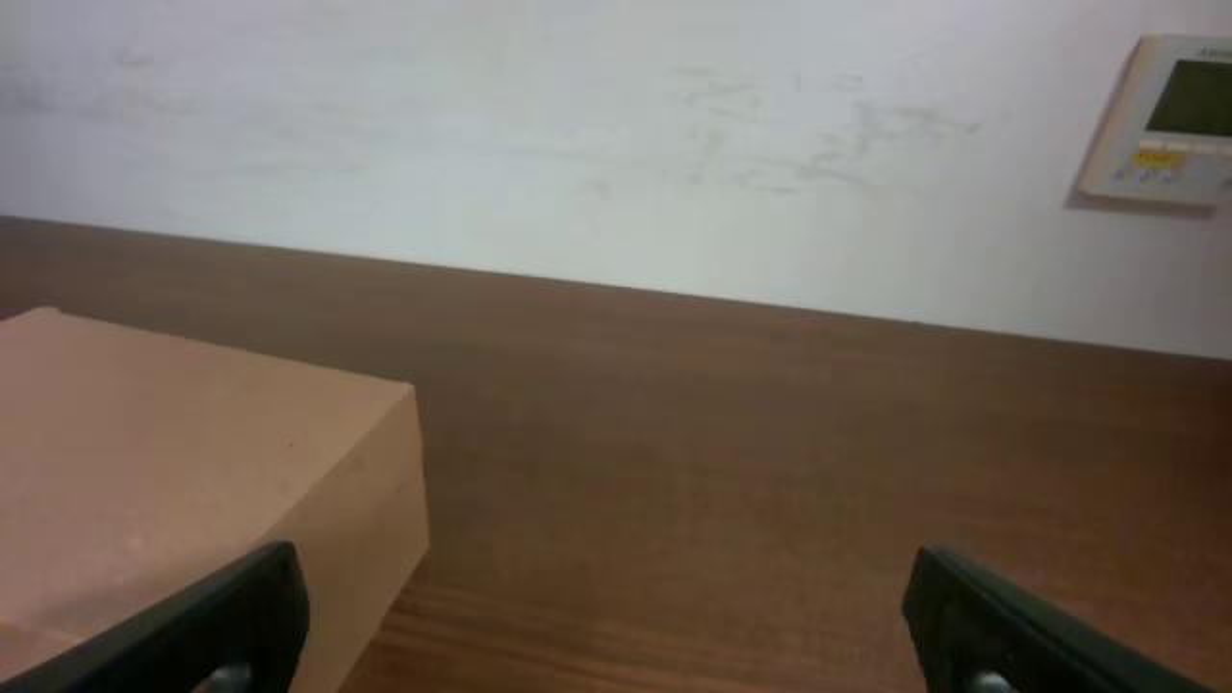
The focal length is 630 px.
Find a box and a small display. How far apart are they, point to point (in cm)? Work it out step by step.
Box: pixel (189, 449), depth ≈ 22.1 cm
Small display: pixel (1196, 102), depth ≈ 49.2 cm
Difference in the image plane ≈ 65.5 cm
Depth difference = 49.2 - 22.1 = 27.1 cm
Straight-line distance = √(difference in the image plane² + depth difference²) = √(65.5² + 27.1²) = 70.9 cm
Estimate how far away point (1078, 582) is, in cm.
32.8
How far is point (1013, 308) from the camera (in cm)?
60.2
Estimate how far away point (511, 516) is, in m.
0.340
